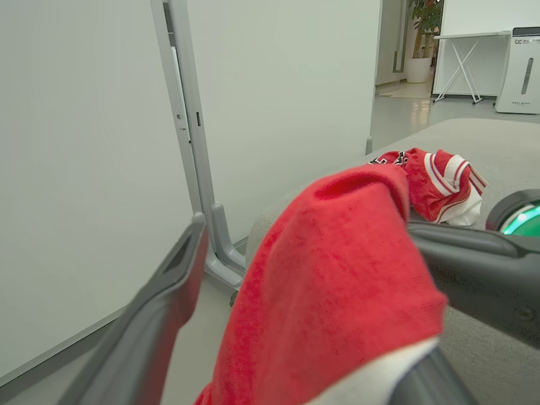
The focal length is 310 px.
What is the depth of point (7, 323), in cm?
59.5
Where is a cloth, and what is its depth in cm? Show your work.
Pixel: (444, 181)
Endpoints: (407, 151), (475, 221)
Apparent span = √((475 − 407)² + (221 − 151)²) = 98 px
Real span ≈ 14.5 cm
Distance from the camera = focal length × real span ÷ apparent span = 310 × 14.5 ÷ 98 = 45.9 cm
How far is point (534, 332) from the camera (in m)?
0.088
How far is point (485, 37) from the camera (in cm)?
295.6
